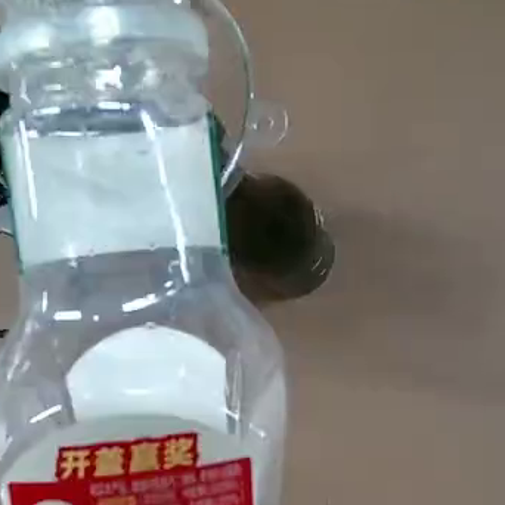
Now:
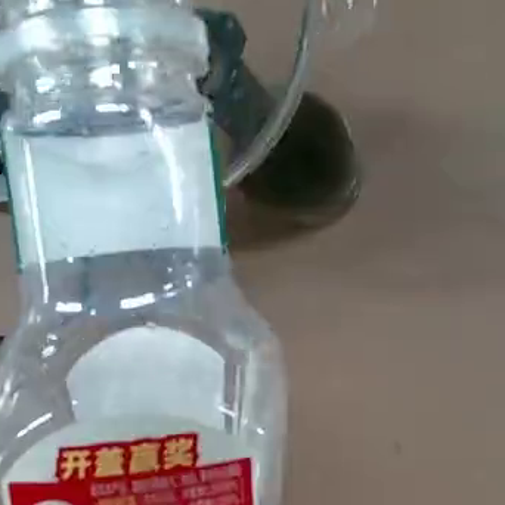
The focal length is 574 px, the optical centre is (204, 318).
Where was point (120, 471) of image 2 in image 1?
moved
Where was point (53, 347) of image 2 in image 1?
moved
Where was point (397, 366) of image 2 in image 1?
[342, 428]
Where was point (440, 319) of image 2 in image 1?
[384, 392]
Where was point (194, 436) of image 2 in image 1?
moved
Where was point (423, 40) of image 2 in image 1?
[400, 155]
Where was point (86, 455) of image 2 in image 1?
moved
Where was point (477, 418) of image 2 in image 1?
[405, 485]
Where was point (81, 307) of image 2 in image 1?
moved
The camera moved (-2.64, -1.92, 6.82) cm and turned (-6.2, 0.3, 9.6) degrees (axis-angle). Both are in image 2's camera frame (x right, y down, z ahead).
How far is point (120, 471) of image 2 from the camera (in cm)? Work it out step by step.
Same point in image 1: it moved, so can't triangulate
Estimated depth ≈ 9.2 cm
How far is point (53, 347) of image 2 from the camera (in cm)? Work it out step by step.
Same point in image 1: it moved, so can't triangulate
Estimated depth ≈ 9.8 cm
